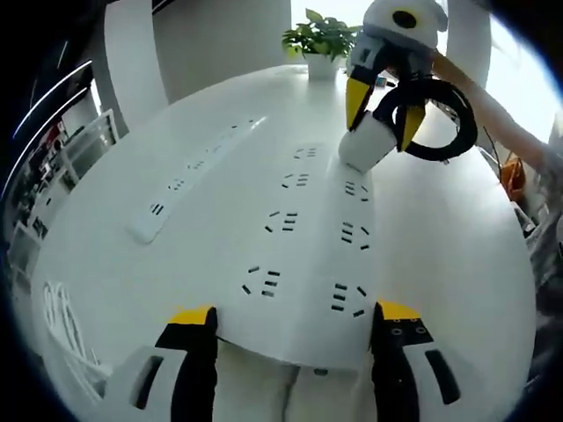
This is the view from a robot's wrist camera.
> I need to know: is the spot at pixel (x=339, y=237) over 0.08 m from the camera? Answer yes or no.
yes
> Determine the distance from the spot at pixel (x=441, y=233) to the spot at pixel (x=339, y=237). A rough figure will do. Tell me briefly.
Roughly 0.13 m.
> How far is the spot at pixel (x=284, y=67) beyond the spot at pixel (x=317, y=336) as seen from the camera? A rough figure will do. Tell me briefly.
The spot at pixel (x=284, y=67) sits 0.94 m further back.
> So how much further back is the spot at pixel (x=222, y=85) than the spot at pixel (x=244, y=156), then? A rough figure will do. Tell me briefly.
The spot at pixel (x=222, y=85) is 0.42 m farther back.
